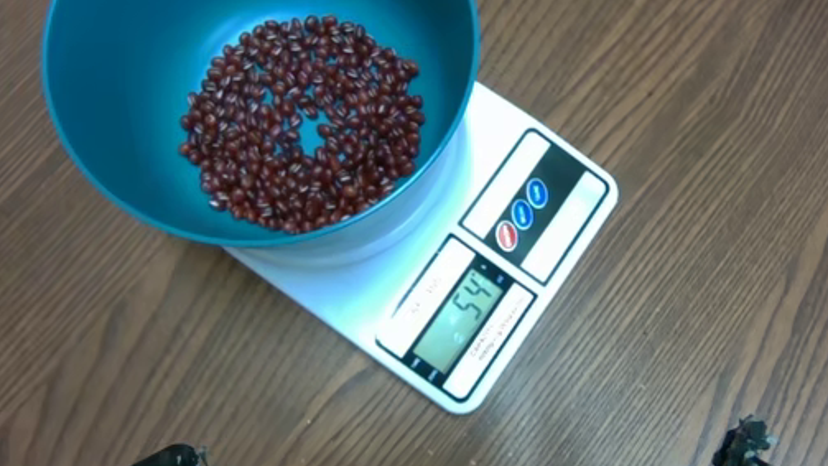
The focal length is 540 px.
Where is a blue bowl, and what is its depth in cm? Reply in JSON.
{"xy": [132, 40], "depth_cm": 23.6}
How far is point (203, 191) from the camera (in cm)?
25.0
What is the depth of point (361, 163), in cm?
25.8
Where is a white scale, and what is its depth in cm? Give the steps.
Position in the image: (433, 280)
Edges: (346, 336), (514, 106)
Size in pixels = √((514 − 346)² + (336 − 106)²) = 285 px
Physical size ≈ 15.0 cm
Distance = focal length × physical size ÷ size in pixels = 540 × 15.0 ÷ 285 = 28.4 cm
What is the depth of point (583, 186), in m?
0.286
